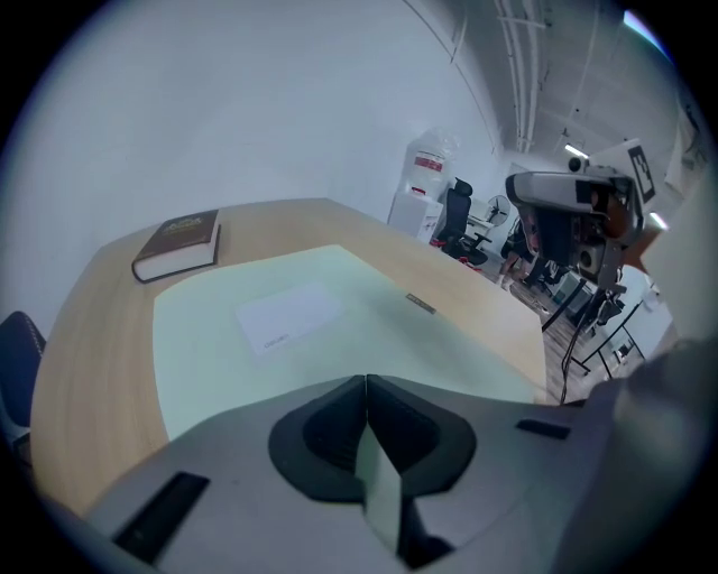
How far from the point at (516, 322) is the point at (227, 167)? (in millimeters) 988
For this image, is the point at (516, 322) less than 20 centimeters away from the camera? No.
